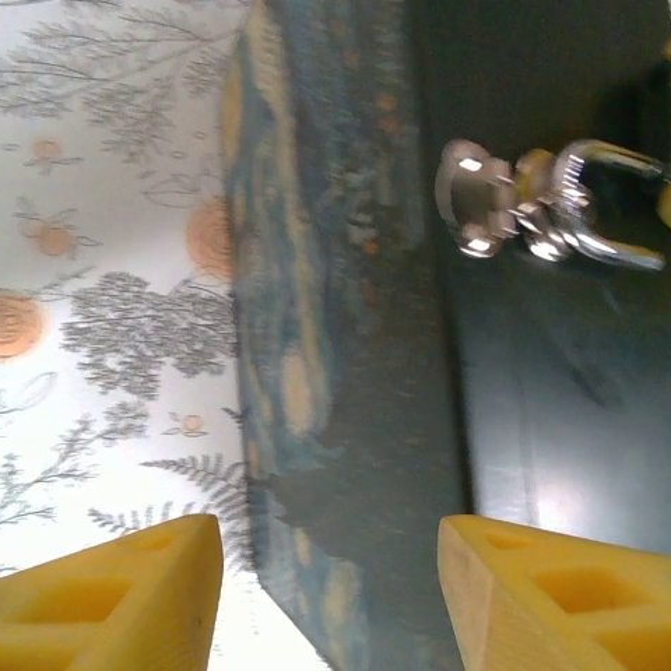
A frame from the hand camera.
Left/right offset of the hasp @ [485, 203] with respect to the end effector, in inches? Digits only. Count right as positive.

1.0

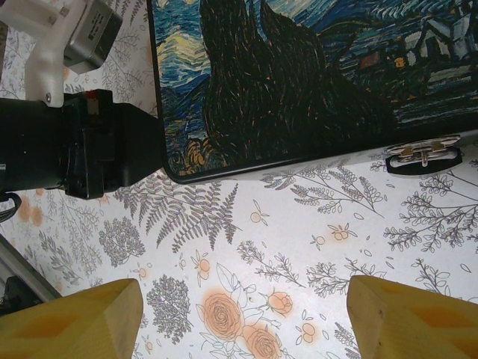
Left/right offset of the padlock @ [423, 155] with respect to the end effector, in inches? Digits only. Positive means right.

2.9

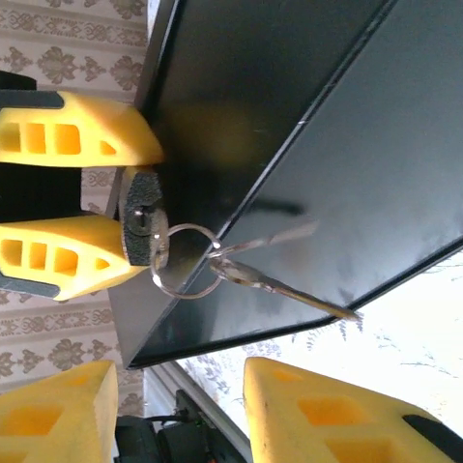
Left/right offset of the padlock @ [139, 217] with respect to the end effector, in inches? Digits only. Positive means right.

-0.5

